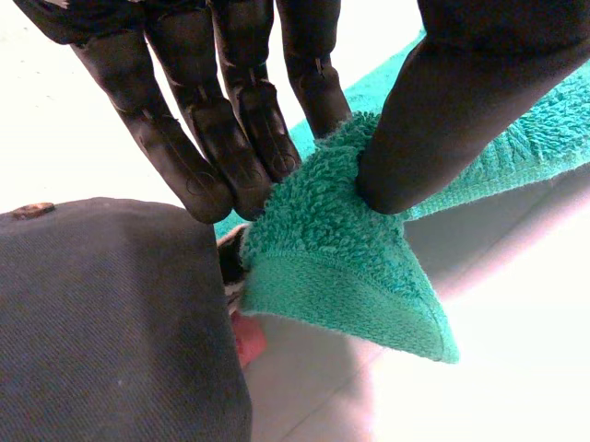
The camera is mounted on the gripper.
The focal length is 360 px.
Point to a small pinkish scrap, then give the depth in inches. (247, 336), 7.9 in
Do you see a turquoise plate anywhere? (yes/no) No.
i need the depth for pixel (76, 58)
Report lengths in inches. 20.2 in.
